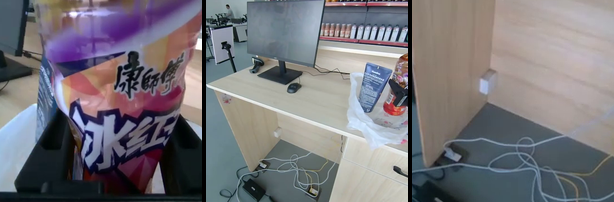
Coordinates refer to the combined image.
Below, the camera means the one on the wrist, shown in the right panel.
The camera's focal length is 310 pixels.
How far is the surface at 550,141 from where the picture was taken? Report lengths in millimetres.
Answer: 1398 mm
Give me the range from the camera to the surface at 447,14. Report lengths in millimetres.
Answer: 912 mm
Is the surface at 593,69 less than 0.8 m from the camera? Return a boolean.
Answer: false
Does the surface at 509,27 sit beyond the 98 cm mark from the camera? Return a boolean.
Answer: true
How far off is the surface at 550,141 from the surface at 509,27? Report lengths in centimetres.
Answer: 53.4 cm
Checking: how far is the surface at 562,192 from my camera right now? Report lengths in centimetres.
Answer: 124.4 cm
